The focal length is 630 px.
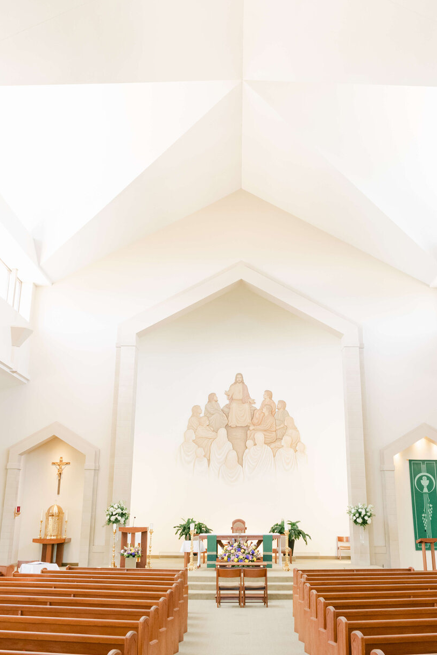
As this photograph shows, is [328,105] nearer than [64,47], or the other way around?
[64,47]

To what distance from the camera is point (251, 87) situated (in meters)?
10.0

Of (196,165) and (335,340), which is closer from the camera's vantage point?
(196,165)

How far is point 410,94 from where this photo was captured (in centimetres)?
1051

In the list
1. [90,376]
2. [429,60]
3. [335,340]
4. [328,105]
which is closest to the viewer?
[429,60]

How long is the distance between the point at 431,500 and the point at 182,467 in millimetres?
6058

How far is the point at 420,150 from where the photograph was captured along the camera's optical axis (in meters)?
11.3

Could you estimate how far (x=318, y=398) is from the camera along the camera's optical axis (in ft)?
52.9

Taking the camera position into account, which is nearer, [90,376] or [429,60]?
[429,60]

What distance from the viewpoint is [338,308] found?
44.8ft

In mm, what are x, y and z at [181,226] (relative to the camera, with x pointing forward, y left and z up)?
(14265, 837, 2278)

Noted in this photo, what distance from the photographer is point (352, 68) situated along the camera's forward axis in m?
7.18

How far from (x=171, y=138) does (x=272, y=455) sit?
27.8 ft

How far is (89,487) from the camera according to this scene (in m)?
12.5

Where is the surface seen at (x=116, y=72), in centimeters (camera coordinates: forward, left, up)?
(730, 117, 293)

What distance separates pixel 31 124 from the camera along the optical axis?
37.0ft

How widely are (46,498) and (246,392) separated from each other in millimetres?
5372

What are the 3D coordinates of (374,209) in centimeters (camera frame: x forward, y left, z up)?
(1152, -287, 217)

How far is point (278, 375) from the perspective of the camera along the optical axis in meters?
16.4

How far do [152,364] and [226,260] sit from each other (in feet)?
13.5

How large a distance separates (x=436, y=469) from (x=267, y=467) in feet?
14.0

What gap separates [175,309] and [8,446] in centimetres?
436

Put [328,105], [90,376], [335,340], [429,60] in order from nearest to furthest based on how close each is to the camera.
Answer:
[429,60] < [328,105] < [90,376] < [335,340]
